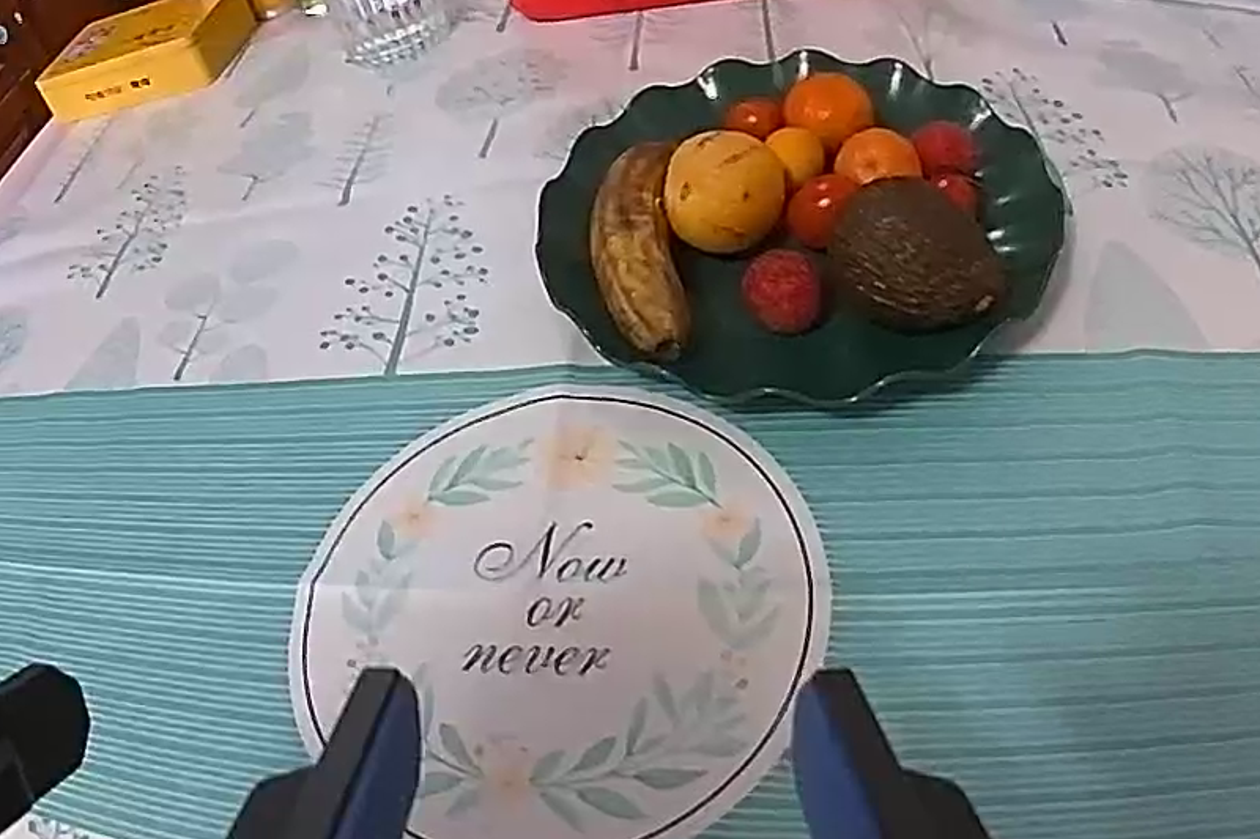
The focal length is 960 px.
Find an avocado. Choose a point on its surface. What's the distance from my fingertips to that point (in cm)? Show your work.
Where the fingertips would meet: at (613, 705), depth ≈ 12.9 cm
Avocado: at (912, 257), depth ≈ 34.6 cm
Ahead = object depth - fingertip depth = 34.6 - 12.9 = 21.7 cm
Right of the fingertips ≈ 11.5 cm
Down from the fingertips ≈ -10.6 cm
Distance = sqrt(ahead^2 + right^2 + down^2) = sqrt(21.7^2 + 11.5^2 + (-10.6)^2) = 26.7 cm
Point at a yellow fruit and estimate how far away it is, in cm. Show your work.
Position in the image: (728, 184)
Edge pixels: (665, 192), (786, 192)
Size in the image = 786 - 665 = 121 px
Actual size ≈ 5.2 cm
Depth = focal length * actual size / size in the image = 960 * 5.2 / 121 = 41.3 cm
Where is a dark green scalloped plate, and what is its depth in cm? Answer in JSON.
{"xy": [737, 362], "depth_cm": 38.6}
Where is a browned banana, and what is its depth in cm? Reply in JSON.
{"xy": [632, 235], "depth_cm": 39.9}
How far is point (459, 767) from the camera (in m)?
0.31
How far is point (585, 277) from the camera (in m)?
0.42
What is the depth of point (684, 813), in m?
0.29
